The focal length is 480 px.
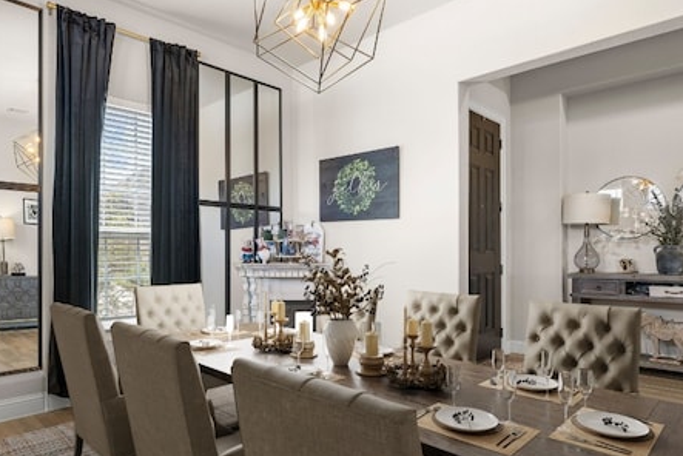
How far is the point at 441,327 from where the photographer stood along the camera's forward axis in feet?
9.39

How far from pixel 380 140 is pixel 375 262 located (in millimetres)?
1186

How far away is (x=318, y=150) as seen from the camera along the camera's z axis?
17.3 feet

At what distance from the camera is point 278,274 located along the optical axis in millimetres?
4582

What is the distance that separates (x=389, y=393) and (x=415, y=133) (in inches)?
123

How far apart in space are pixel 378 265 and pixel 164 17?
119 inches

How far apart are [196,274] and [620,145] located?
179 inches

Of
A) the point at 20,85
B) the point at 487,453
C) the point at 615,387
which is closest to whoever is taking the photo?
the point at 487,453

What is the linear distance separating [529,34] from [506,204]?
6.71 ft

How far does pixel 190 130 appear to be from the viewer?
169 inches

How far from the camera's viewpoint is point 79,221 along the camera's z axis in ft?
11.4

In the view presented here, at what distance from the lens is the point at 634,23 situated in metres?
3.38

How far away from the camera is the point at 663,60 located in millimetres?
4848

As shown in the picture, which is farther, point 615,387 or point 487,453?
point 615,387

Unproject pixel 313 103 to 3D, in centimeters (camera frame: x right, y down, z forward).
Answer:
(-33, -138, 537)

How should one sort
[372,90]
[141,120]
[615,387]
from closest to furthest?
1. [615,387]
2. [141,120]
3. [372,90]

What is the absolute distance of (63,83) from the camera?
11.3 ft

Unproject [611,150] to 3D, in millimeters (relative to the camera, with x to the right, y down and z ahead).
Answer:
(2803, -807, 5411)

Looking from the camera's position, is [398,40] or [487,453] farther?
[398,40]

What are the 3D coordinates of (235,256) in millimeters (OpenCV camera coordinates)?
(-1100, 294, 4760)

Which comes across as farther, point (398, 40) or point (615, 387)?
point (398, 40)

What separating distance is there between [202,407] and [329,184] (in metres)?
3.85

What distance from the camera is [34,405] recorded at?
3.25 m
